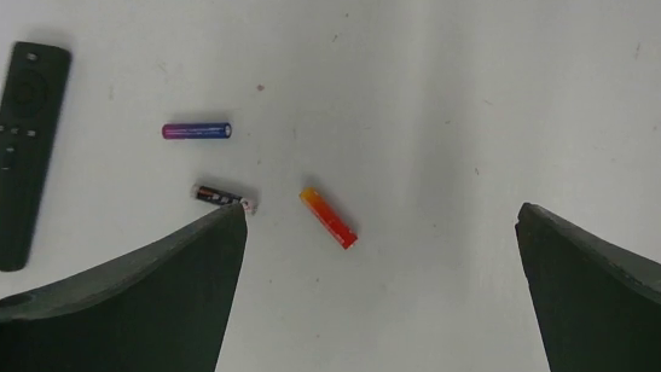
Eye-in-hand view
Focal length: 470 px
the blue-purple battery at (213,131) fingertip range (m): 0.179
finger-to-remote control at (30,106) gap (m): 0.283
